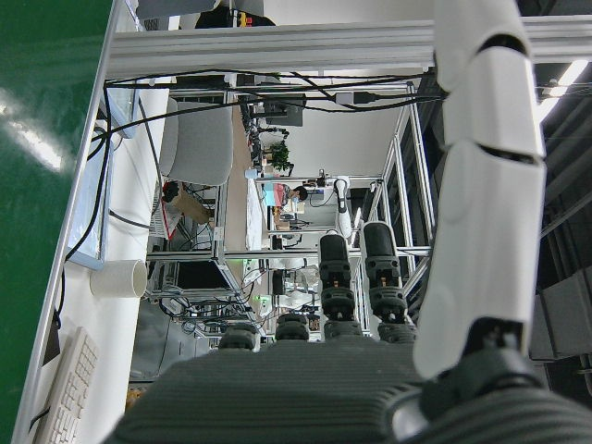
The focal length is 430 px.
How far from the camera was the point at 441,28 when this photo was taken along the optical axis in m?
0.11

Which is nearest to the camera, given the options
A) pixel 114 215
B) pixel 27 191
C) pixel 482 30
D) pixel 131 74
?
pixel 482 30

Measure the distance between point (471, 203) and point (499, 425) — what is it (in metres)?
0.04

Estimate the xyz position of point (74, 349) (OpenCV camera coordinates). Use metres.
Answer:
(-0.424, 0.236, 0.814)

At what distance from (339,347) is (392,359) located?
1.6 centimetres

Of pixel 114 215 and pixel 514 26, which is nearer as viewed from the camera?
pixel 514 26

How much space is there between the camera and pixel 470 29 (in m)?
0.10

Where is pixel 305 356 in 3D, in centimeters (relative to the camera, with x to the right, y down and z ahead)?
(0.2, 3.4, 11.1)

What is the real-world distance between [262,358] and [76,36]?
14.58 inches

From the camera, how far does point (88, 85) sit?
1.267 feet

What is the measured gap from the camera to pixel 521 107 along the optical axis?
0.13 metres

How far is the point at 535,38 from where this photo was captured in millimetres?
557

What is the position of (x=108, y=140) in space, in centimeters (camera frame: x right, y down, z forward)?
(-28.6, -12.9, 65.0)

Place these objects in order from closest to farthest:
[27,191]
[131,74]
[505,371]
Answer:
1. [505,371]
2. [27,191]
3. [131,74]

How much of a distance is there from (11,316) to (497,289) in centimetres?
29.4

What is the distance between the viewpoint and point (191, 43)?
573 mm

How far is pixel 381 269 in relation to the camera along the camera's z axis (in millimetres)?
248

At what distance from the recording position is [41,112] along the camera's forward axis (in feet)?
1.02

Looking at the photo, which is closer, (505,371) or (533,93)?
(505,371)

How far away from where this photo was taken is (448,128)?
10.1 centimetres

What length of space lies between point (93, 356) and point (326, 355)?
930 millimetres

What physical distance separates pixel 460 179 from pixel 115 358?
1.10m

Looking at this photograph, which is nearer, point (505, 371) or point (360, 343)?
point (505, 371)
